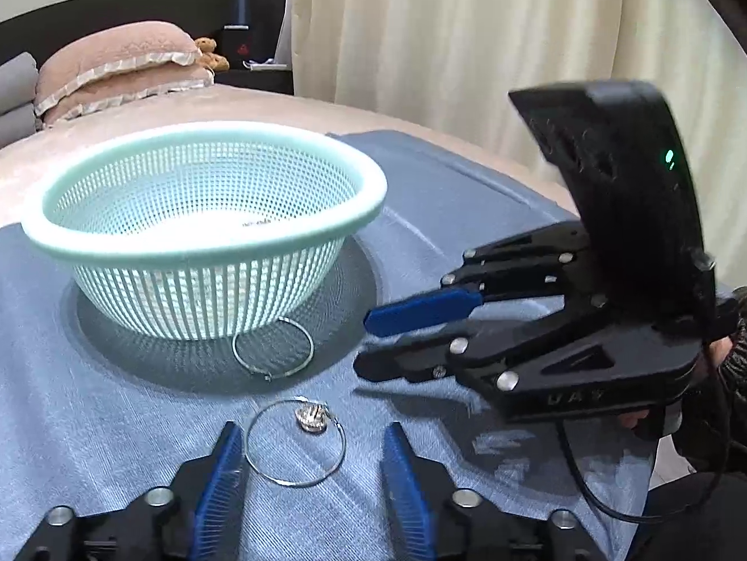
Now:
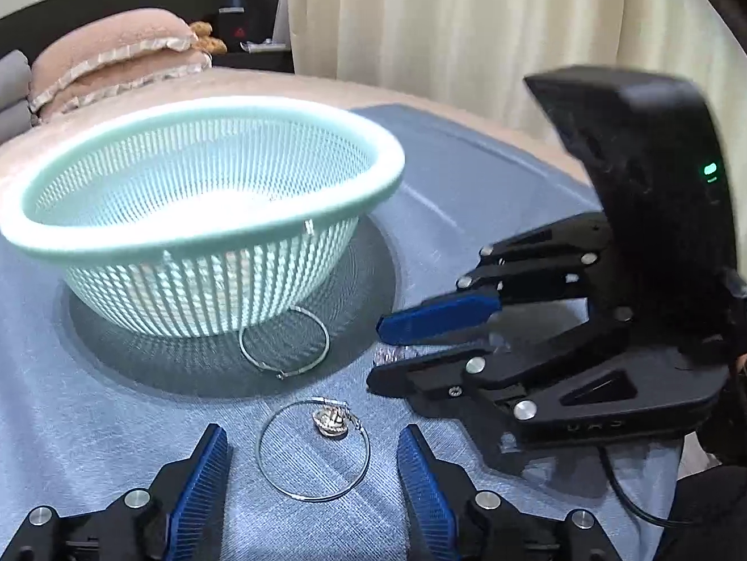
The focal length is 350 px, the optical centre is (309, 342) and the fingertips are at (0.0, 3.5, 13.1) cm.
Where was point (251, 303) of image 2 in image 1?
[245, 311]
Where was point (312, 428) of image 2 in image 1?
[294, 424]
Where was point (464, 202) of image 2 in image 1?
[445, 225]
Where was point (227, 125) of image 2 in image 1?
[229, 148]
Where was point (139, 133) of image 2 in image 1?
[149, 150]
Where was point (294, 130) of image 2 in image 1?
[290, 156]
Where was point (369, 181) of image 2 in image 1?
[355, 206]
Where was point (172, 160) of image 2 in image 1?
[176, 176]
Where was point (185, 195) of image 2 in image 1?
[187, 210]
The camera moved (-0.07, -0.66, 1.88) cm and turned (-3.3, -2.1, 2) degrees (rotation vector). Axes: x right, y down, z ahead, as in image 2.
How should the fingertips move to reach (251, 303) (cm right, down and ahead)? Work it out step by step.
In image 1: (245, 311)
Lens distortion: too large to triangulate
Estimated depth ≈ 13.6 cm
Right of the camera = (x − centre x) × depth ÷ focal length = (251 − 309) × 13.6 ÷ 350 = -2.3 cm
Down from the camera = (y − centre y) × depth ÷ focal length = (303 − 342) × 13.6 ÷ 350 = -1.5 cm
From the fingertips = (right, down, depth) − fingertips = (-2.3, -1.5, 13.6) − (0.0, 3.5, 13.1) = (-2.3, -5.0, 0.5) cm
Between the fingers? no
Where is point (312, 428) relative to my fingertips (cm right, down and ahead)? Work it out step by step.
In image 1: (294, 424)
Lens distortion: small
With the camera's turn undone = (294, 424) rotated by (3.3, 2.1, -2) degrees = (309, 403)
Disparity in y = 403 − 428 = -25 px
Pixels from centre = 403 − 342 = 61 px
Depth = (focal length × move down − pixels from centre × move ahead) ÷ disparity = (350 × (-0.66) − 61 × 1.88) ÷ (-25) = (-231 − 114.68) ÷ (-25) = -345.68 ÷ (-25) = 13.8 cm
Right of the camera = (x − centre x) × depth ÷ focal length = (312 − 309) × 13.8 ÷ 350 = 0.1 cm
Down from the camera = (y − centre y) × depth ÷ focal length = (428 − 342) × 13.8 ÷ 350 = 3.4 cm
From the fingertips = (right, down, depth) − fingertips = (0.1, 3.4, 13.8) − (0.0, 3.5, 13.1) = (0.1, -0.1, 0.7) cm
Between the fingers? maybe
